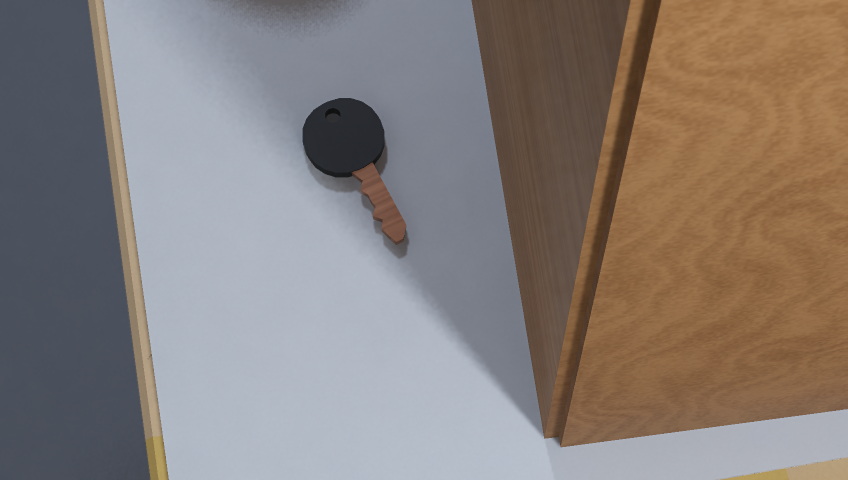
The distance of the key at x=353, y=155 from pixel x=150, y=392 is about 0.077 meters.
The distance of pixel x=203, y=287 from pixel x=676, y=409 is about 0.119 meters.
The distance of pixel x=713, y=230 from pixel x=520, y=246 is about 0.122 meters.
